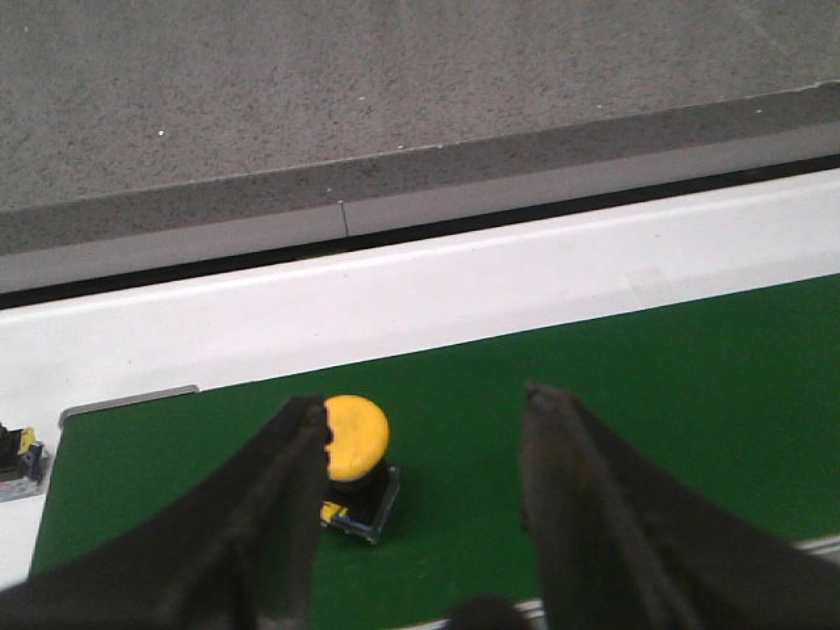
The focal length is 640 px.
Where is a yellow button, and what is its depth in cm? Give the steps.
Location: (357, 420)
Opposite edges: (356, 395), (359, 476)
Apparent span = sqrt((359 - 356)**2 + (476 - 395)**2) = 81 px
Physical span ~ 3.6 cm
Depth = focal length * physical span / apparent span = 640 * 3.6 / 81 = 28.4 cm
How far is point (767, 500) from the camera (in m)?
0.310
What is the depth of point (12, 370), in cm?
48.2
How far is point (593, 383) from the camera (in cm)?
36.2
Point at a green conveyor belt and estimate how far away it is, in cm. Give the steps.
Location: (718, 386)
Opposite edges: (423, 352), (468, 593)
Apparent span = sqrt((468 - 423)**2 + (593 - 352)**2) = 245 px
Physical span ~ 13.5 cm
Depth = focal length * physical span / apparent span = 640 * 13.5 / 245 = 35.3 cm
